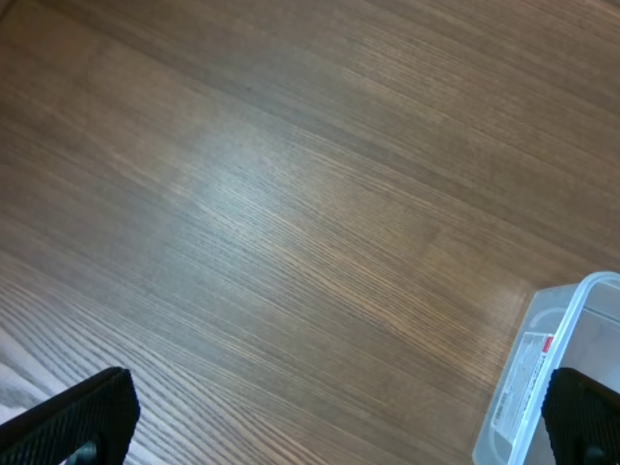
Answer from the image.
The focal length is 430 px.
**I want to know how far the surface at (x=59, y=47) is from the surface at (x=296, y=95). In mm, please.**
239 millimeters

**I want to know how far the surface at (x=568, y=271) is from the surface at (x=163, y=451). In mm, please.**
387 millimeters

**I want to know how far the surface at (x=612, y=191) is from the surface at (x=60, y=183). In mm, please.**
512 millimeters

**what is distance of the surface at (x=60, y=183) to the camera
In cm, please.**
42.0 centimeters

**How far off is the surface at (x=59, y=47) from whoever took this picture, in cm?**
44.2 centimeters

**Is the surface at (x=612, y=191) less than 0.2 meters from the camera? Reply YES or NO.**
NO

